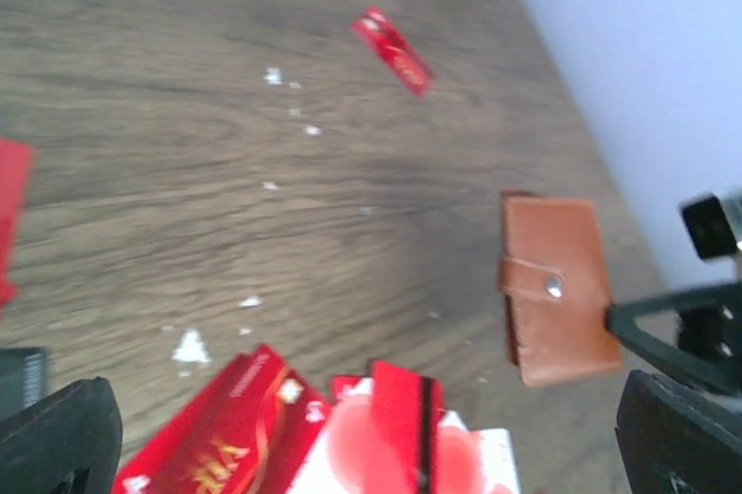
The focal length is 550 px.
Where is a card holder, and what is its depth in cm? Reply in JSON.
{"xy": [557, 304], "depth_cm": 30.8}
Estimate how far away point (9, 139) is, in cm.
24.2
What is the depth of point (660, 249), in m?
0.723
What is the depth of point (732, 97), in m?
0.649
